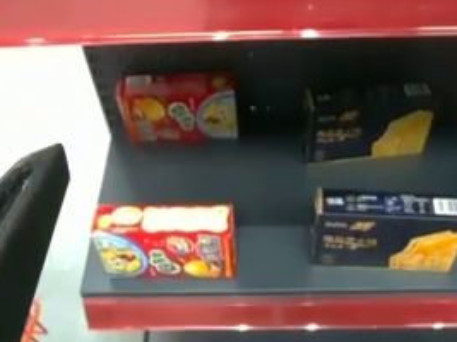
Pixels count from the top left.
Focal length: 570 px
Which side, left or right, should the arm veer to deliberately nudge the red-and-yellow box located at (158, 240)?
left
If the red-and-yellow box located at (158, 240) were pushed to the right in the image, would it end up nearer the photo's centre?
yes
